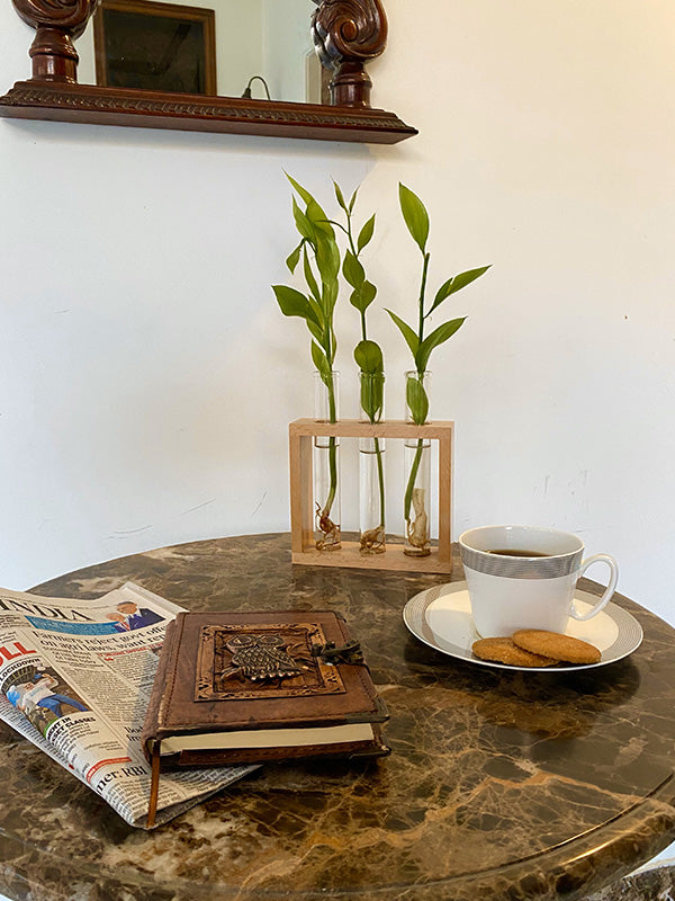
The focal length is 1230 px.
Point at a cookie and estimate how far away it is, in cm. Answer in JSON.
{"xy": [556, 645], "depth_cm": 80.3}
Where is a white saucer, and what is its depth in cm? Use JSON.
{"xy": [461, 634], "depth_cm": 85.5}
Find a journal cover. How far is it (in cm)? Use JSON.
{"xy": [260, 689], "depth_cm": 72.4}
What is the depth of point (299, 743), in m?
0.705
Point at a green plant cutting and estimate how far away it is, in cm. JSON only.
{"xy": [316, 323], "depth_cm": 103.9}
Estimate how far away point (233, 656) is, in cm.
75.7
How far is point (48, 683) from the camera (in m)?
0.748
